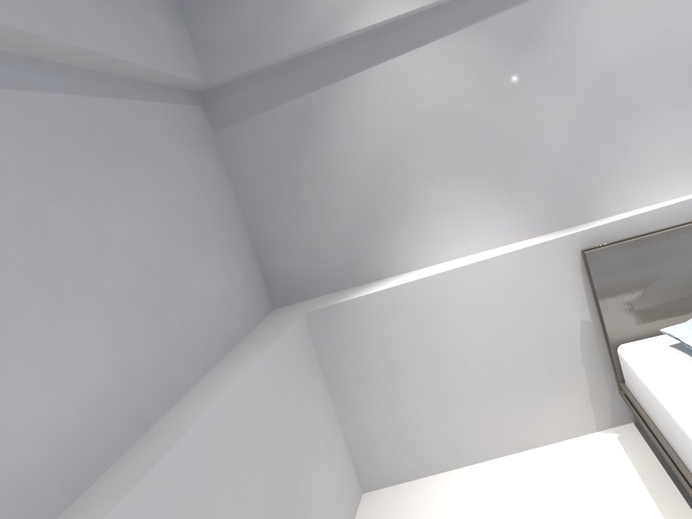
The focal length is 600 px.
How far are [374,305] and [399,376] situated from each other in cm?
34

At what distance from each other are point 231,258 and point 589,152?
5.36 feet

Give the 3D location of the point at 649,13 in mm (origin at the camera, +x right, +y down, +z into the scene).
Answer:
(1252, -1014, 2475)

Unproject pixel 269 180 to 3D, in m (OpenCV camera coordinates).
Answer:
(-0.36, -0.38, 2.86)

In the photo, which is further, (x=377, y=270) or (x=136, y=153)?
(x=377, y=270)

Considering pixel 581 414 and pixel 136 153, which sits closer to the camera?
pixel 136 153

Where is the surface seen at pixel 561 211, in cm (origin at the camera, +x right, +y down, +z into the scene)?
(96, -22, 268)

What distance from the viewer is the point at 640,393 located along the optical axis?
2.25 m

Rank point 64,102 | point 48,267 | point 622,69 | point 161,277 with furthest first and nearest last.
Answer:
point 622,69 → point 161,277 → point 64,102 → point 48,267

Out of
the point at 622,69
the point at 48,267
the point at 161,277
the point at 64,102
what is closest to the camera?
the point at 48,267

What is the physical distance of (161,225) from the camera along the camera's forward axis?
2125 mm

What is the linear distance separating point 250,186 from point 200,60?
0.61m

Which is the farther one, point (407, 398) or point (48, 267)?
point (407, 398)

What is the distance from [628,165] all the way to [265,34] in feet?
5.53

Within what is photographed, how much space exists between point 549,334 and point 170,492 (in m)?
1.77

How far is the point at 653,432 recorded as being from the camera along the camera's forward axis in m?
2.15

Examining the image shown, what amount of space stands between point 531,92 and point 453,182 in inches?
20.0

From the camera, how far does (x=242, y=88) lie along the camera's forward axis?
280cm

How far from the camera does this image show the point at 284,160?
112 inches

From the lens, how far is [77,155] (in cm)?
176

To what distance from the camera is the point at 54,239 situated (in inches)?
61.4

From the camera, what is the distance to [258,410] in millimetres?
2023

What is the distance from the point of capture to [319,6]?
2588 millimetres
